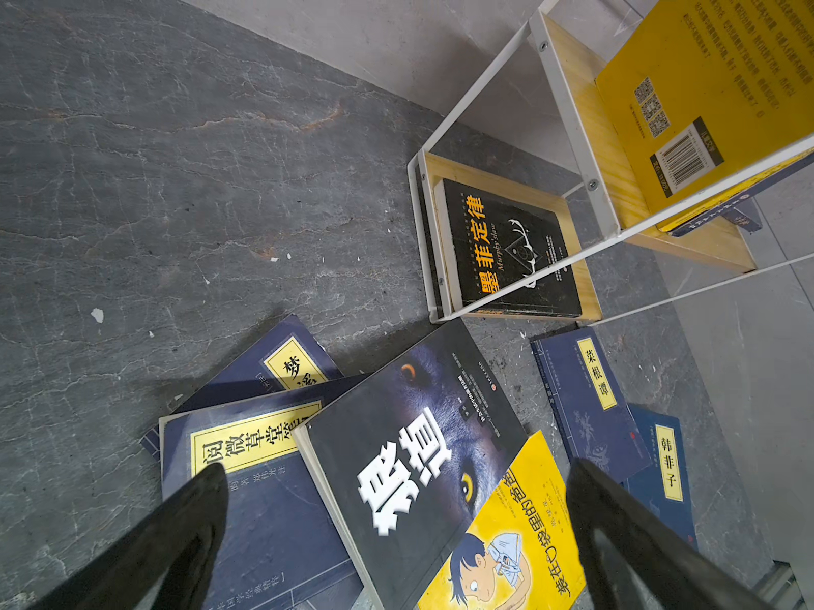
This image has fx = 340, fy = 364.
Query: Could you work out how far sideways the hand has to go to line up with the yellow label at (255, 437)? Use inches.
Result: left: 3.9 in
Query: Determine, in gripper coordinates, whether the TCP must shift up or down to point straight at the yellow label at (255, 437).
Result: down
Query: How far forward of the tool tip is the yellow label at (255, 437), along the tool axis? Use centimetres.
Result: ~11.1 cm
